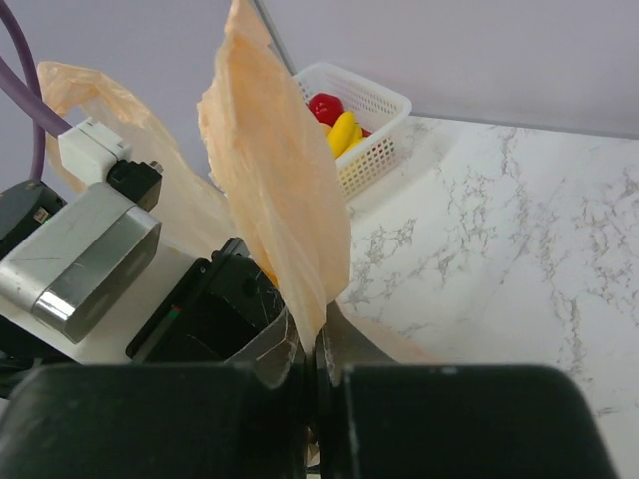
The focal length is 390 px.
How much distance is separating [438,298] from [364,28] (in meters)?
0.495

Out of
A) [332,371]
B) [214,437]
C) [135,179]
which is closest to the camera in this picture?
[214,437]

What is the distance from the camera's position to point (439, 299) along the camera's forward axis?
0.474 metres

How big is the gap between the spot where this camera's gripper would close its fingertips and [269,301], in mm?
39

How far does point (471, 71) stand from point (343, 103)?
0.252 meters

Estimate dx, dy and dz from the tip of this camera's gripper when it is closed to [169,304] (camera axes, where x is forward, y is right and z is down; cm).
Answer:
(0.6, -5.7, 0.5)

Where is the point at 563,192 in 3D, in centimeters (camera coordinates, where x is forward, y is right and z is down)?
(49.7, 31.6, -6.2)

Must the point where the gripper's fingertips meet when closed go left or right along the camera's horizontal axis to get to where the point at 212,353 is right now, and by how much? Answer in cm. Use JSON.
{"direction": "left", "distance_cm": 4.1}

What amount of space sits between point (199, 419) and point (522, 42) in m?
0.642

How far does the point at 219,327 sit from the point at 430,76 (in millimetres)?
645

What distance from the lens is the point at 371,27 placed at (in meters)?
0.671

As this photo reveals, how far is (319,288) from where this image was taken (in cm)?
11.0

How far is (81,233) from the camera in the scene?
0.110 m

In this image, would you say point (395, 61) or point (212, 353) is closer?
point (212, 353)

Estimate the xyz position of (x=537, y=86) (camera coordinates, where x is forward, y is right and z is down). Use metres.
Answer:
(0.560, 0.319, -0.224)

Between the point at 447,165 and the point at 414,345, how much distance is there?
1.012 feet

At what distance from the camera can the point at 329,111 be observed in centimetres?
74.4

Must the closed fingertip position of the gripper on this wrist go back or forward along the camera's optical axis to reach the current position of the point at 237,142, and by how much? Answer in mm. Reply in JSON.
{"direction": "back", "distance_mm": 52}

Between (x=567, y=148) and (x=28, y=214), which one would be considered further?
(x=567, y=148)

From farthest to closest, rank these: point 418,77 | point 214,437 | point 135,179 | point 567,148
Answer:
point 418,77
point 567,148
point 135,179
point 214,437

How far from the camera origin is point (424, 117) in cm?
71.6

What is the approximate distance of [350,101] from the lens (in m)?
0.746

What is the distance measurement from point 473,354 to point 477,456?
1.413 ft

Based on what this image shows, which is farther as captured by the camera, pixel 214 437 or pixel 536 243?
pixel 536 243

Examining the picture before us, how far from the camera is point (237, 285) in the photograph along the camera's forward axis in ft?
0.552

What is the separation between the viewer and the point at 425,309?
18.64 inches

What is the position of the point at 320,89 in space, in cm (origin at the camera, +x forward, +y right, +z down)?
(82.6, 0.7, -32.1)
